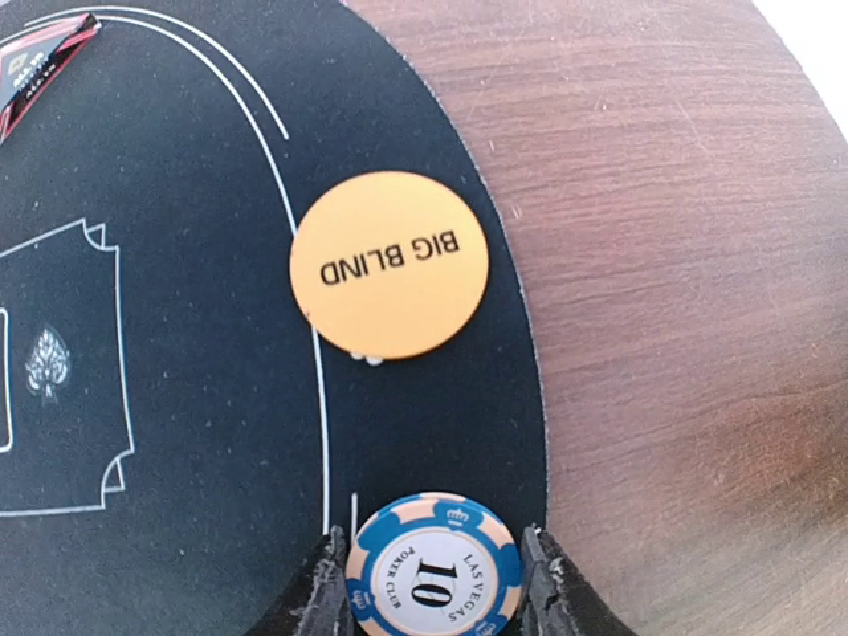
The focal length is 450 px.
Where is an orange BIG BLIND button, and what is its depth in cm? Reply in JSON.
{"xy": [390, 252], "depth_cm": 10.9}
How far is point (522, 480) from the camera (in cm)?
10.1
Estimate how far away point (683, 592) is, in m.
0.097
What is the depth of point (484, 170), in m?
0.124
